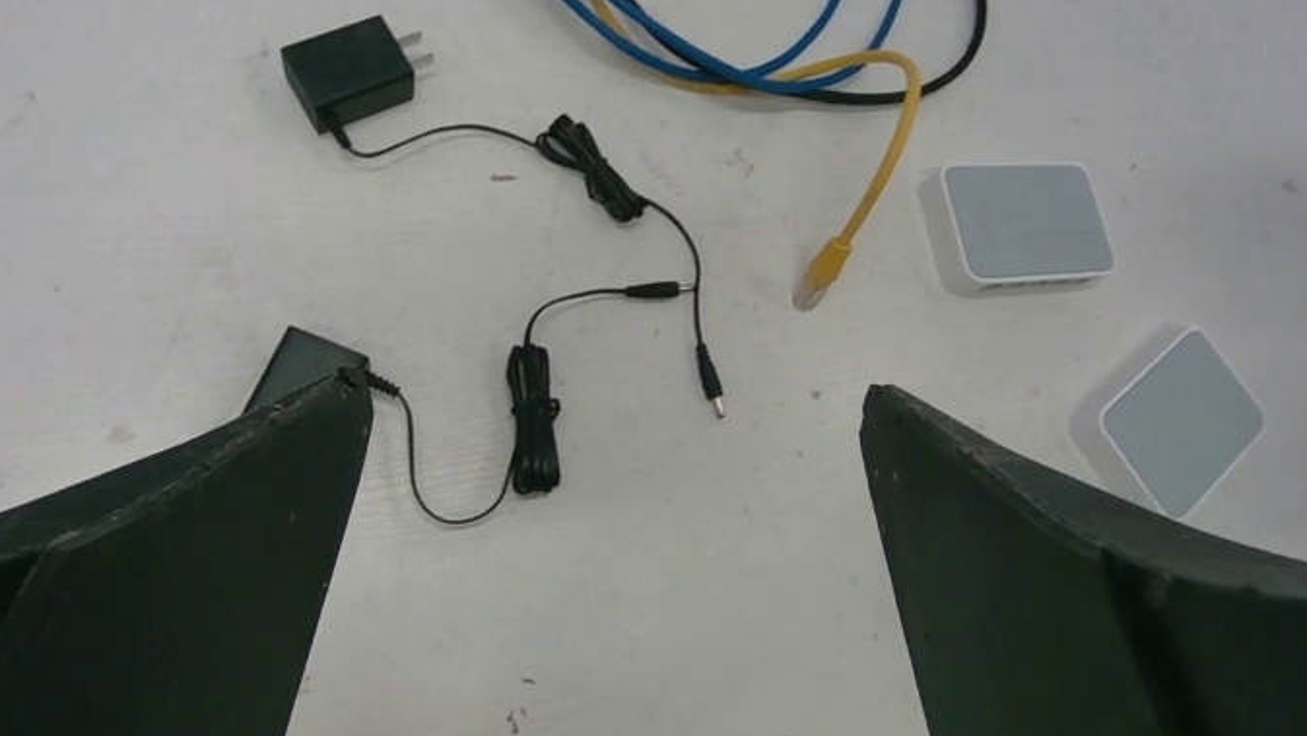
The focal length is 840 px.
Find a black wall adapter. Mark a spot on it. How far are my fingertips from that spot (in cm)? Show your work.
Where the fingertips would meet: at (611, 397), depth ≈ 14.9 cm
Black wall adapter: at (350, 70), depth ≈ 37.3 cm
Forward = object depth - fingertip depth = 37.3 - 14.9 = 22.4 cm
Right of the fingertips ≈ -12.4 cm
Down from the fingertips ≈ -12.0 cm
Distance = √(forward² + right² + down²) = √(22.4² + (-12.4)² + (-12.0)²) = 28.3 cm
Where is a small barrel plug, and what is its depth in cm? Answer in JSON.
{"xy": [713, 389], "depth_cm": 39.7}
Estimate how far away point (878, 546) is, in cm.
40.0
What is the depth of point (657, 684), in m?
0.354
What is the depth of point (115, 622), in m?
0.081
